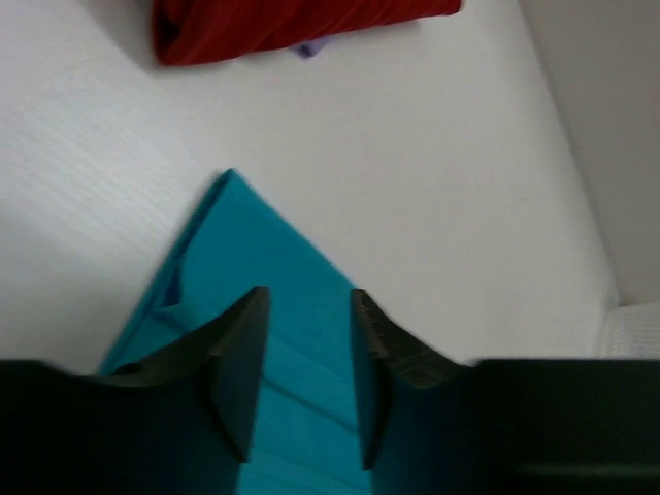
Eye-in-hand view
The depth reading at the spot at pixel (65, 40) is 17 cm.
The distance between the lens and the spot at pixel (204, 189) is 22 cm.
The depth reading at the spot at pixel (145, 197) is 20 cm.
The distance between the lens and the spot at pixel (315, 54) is 26 cm.
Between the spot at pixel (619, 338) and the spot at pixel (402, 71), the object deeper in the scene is the spot at pixel (619, 338).
